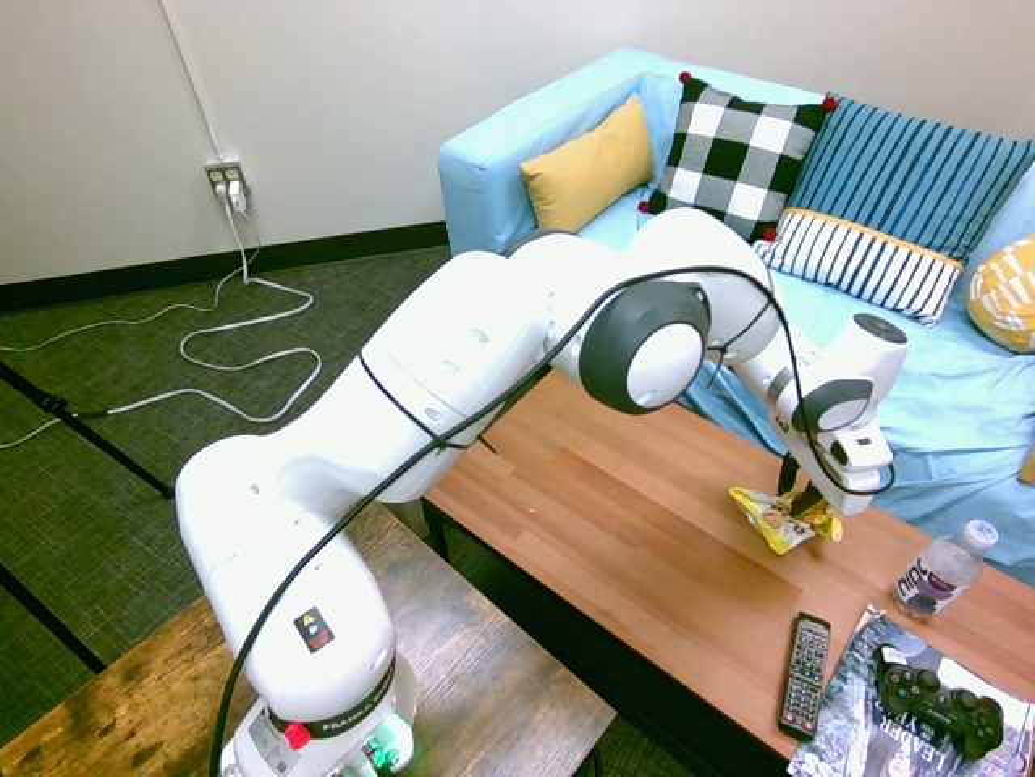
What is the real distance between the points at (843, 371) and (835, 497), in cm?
21.2
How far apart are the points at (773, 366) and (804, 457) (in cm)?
21.5
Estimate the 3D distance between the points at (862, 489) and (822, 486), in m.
0.066
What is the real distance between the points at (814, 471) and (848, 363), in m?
0.217
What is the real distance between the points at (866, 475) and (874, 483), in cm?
1.7
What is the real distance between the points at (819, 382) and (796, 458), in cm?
25.1
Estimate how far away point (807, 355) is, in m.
0.761
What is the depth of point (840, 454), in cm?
82.0
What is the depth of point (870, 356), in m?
0.747
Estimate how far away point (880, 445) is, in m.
0.818
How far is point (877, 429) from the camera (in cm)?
83.3
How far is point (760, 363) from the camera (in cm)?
79.1
